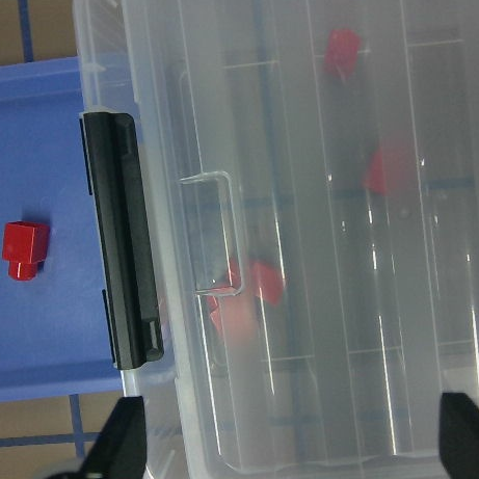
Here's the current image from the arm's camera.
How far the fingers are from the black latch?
0.200 m
